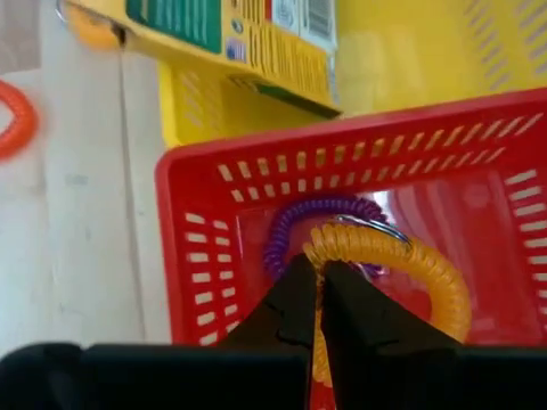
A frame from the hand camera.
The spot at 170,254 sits 11.5 centimeters from the camera.
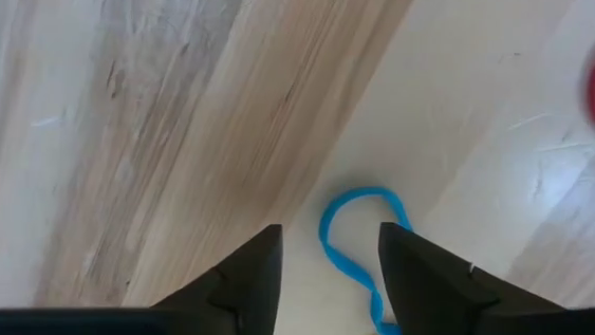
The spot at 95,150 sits 10.8 centimeters from the camera.
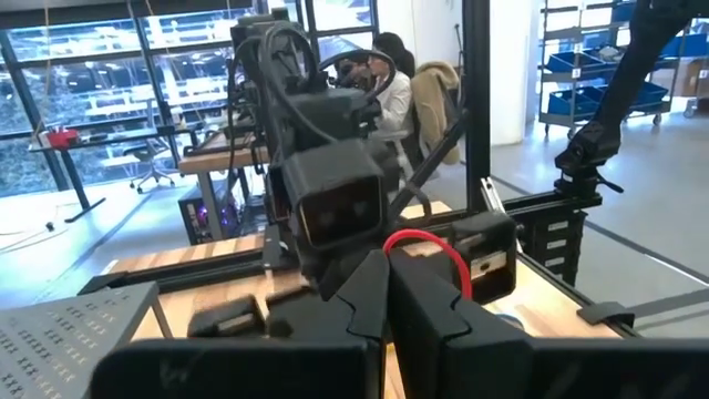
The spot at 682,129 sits 430.7 centimeters from the camera.
